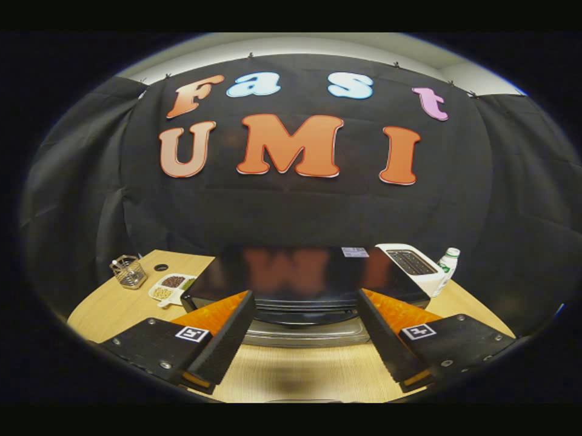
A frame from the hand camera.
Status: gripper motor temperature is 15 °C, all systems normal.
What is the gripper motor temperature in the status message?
15 °C
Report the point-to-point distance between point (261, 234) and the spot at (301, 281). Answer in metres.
about 0.600 metres
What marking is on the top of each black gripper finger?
A black-and-white square tag
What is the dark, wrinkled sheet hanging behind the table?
A black cloth backdrop
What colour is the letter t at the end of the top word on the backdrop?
The letter t is pinkish purple.
